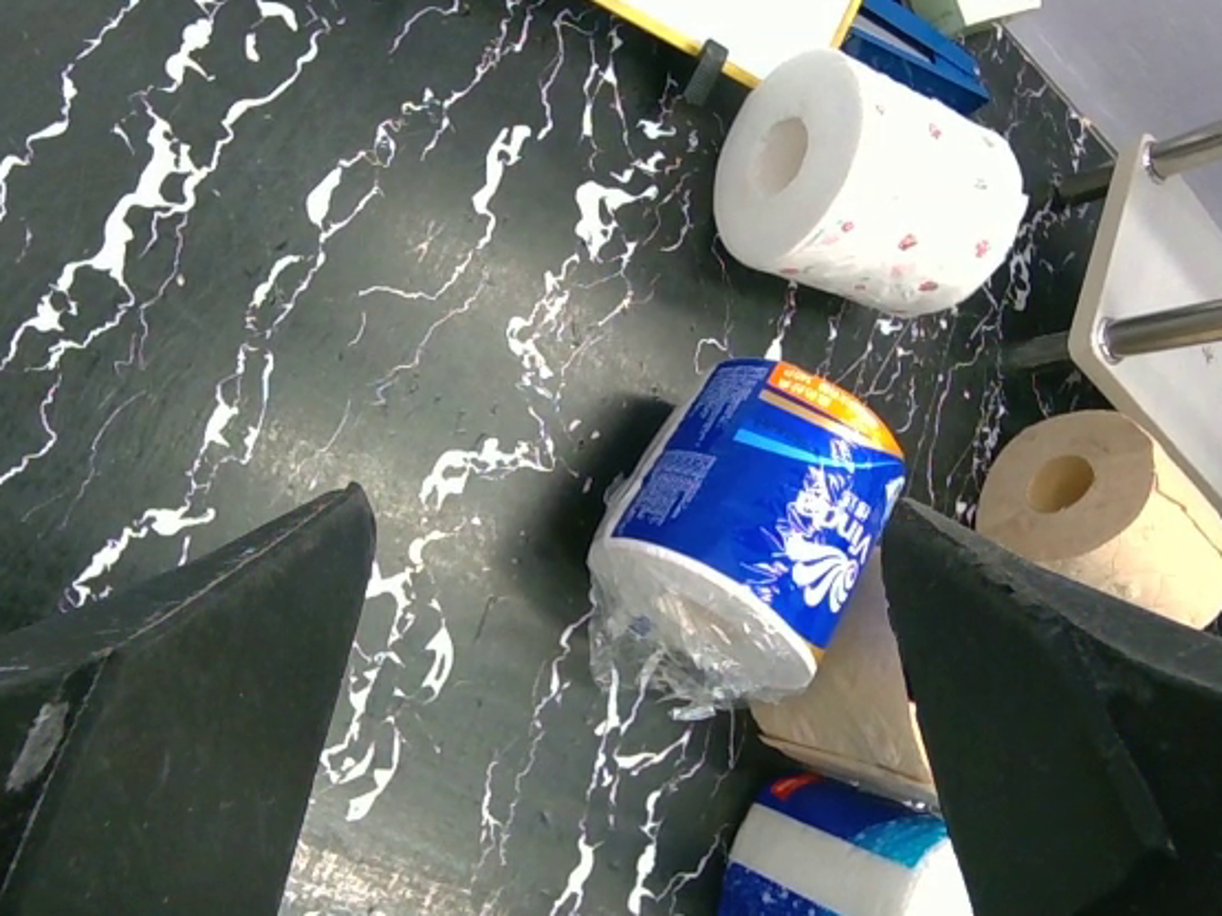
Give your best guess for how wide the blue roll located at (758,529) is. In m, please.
Around 0.105 m across.
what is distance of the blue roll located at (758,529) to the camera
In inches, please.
Estimated at 12.8 in.
